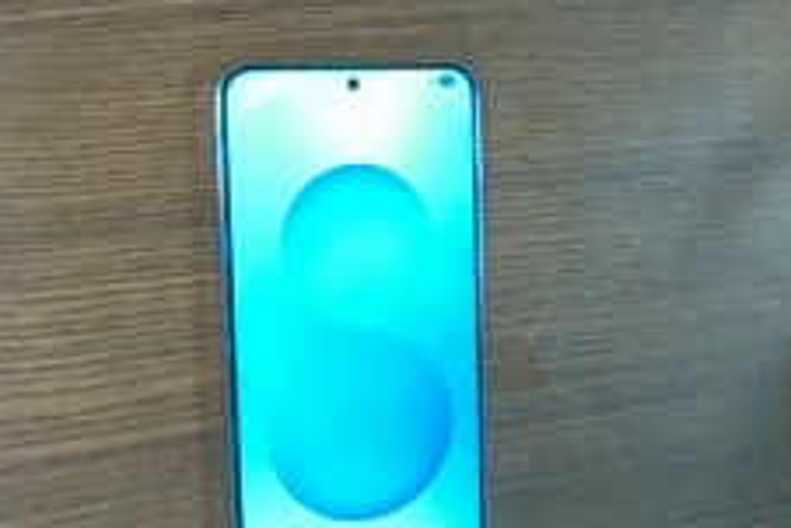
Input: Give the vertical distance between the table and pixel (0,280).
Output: About 0 mm
